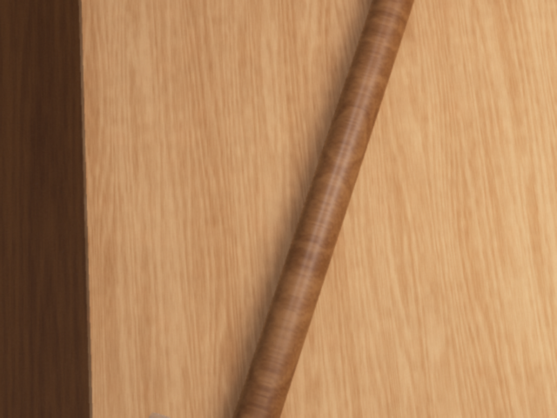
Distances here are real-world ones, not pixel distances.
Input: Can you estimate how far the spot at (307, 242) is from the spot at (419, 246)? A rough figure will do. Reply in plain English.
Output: Between the spot at (419, 246) and the spot at (307, 242), the distance is 7 centimeters.
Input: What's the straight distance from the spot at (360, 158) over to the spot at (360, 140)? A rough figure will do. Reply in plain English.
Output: The spot at (360, 158) and the spot at (360, 140) are 1 centimeter apart.
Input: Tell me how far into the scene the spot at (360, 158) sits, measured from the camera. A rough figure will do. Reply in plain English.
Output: From where the picture was taken, the spot at (360, 158) is about 81 centimeters away.
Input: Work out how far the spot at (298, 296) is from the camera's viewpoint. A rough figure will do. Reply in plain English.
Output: Seen from the camera, the spot at (298, 296) lies at a depth of 77 centimeters.
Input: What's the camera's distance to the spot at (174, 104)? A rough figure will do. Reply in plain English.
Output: Judging by eye, the spot at (174, 104) is 84 centimeters from the camera.
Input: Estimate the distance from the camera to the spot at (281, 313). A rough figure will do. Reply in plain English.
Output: From the lens, the spot at (281, 313) is about 77 centimeters away.
